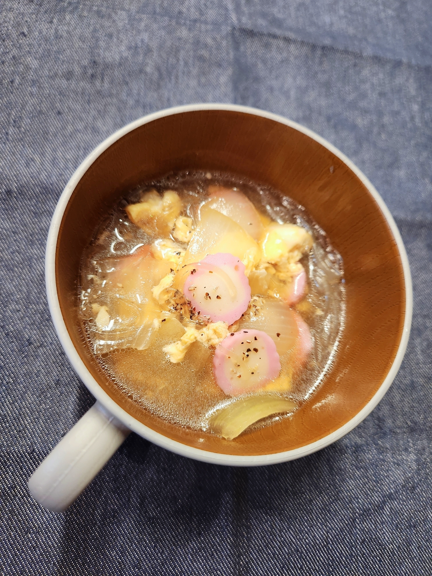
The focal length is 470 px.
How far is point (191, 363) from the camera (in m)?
0.18
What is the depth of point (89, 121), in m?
0.22
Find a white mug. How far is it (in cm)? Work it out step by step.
Location: (109, 412)
Endpoints: (42, 504), (342, 156)
Size in pixels = sqrt((342 - 42)**2 + (504 - 156)**2) = 459 px
True size ~ 13.1 cm
Distance = focal length * true size / size in pixels = 470 * 13.1 / 459 = 13.4 cm
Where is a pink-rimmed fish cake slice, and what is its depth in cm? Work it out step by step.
Location: (218, 288)
Endpoints: (210, 254), (228, 323)
Size in pixels = sqrt((228 - 210)**2 + (323 - 254)**2) = 71 px
True size ~ 2.7 cm
Distance = focal length * true size / size in pixels = 470 * 2.7 / 71 = 17.9 cm
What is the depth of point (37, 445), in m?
0.18
